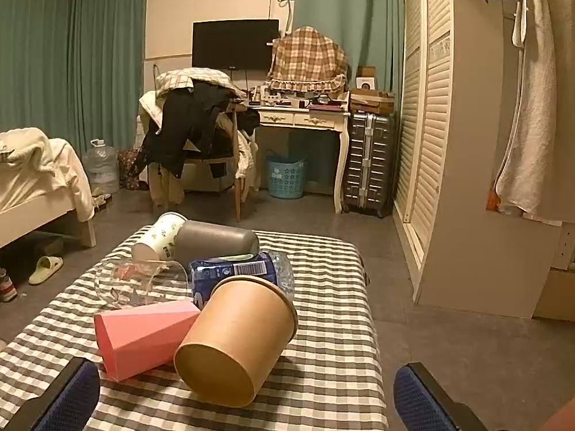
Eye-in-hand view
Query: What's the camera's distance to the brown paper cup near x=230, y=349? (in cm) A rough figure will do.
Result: 25 cm
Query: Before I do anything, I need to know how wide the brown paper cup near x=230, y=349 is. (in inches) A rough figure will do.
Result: 3 in
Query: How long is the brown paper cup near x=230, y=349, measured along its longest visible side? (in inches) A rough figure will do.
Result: 5 in
